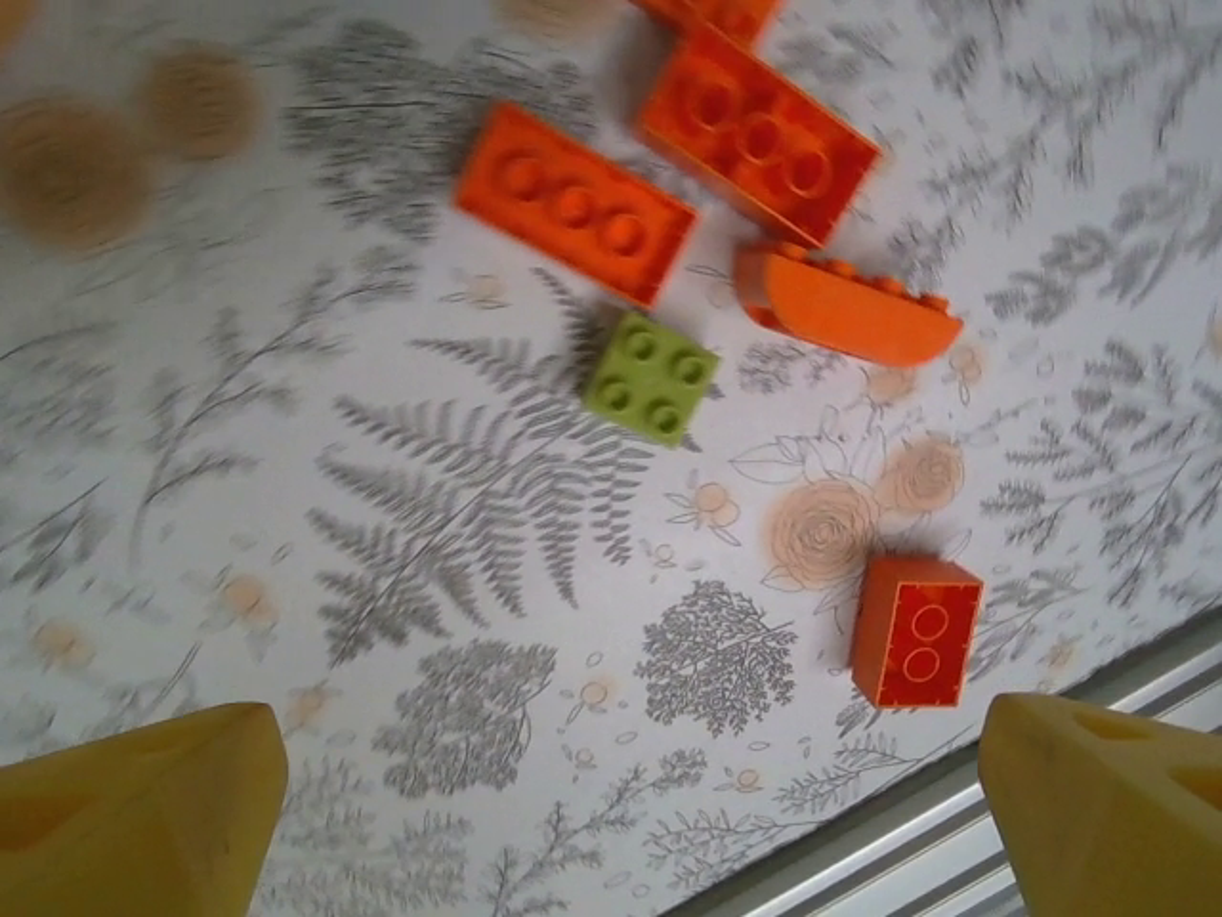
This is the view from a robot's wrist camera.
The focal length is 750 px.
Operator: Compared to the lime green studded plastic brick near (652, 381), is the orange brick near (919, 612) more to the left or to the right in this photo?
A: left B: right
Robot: B: right
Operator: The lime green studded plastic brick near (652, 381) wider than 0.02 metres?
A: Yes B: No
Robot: A: Yes
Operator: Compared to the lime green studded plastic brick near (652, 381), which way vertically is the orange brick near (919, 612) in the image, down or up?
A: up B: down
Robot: B: down
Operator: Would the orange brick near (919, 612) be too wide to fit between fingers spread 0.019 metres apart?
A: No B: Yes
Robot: B: Yes
